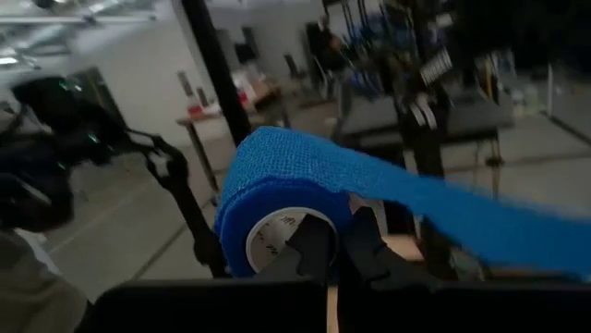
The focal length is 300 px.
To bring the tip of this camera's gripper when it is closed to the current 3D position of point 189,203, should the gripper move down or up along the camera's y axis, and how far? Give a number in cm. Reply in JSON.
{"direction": "down", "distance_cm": 7.3}

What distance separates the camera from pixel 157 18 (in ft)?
15.611

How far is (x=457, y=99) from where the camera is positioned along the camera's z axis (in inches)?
46.10

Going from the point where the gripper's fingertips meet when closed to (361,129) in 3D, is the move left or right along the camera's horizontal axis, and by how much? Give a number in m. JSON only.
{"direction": "right", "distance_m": 0.222}

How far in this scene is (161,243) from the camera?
112.03 inches

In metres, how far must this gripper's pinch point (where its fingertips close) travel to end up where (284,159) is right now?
0.027

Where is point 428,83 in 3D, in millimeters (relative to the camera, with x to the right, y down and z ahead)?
(197, -127, 448)

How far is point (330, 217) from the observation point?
0.297 feet

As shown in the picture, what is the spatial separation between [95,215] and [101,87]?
2369 millimetres

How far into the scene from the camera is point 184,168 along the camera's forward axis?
2.336 feet

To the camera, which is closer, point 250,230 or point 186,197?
point 250,230

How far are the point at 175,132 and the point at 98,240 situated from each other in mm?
2509

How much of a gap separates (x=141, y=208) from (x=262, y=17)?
3.718 meters

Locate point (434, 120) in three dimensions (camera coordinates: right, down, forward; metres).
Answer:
(0.242, -0.084, 0.527)

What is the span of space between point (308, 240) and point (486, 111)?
1.130 meters

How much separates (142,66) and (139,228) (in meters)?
3.085

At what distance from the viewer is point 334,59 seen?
4.703 metres

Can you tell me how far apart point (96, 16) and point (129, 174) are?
8.363 ft

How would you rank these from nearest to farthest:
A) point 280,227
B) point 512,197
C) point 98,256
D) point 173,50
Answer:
point 280,227
point 512,197
point 98,256
point 173,50

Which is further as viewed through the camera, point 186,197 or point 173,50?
point 173,50

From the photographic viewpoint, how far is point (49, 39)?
4766 mm

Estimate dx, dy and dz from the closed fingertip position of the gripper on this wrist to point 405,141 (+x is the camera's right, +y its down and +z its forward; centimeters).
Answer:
(19.2, -6.9, 45.1)

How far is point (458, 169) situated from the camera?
256.7cm

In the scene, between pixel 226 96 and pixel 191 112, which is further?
pixel 191 112

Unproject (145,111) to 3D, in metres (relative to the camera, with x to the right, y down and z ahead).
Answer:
(-2.716, -1.008, 5.293)

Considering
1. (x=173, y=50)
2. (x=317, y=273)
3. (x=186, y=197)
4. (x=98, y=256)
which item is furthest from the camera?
(x=173, y=50)

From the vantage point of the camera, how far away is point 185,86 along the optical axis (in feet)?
16.515
